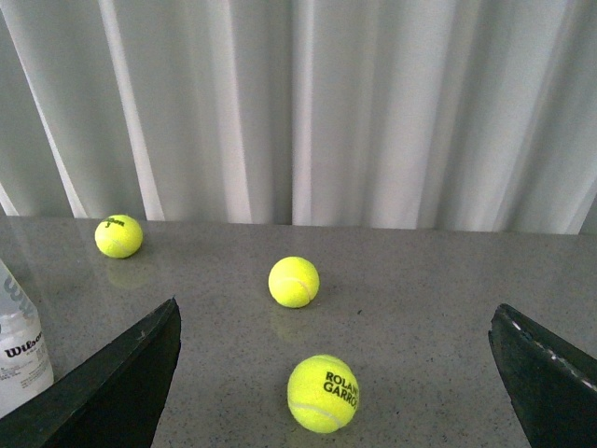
Distance of the spot at pixel column 571, row 371 from the lens?
1. 7.8in
2. 12.8in
3. 2.8in
4. 4.7in
=> 3
depth of the spot at pixel column 118, row 148
1. 17.2in
2. 26.8in
=> 2
the depth at the spot at pixel column 282, row 394?
1. 3.2in
2. 7.0in
3. 33.6in
4. 15.4in
=> 4
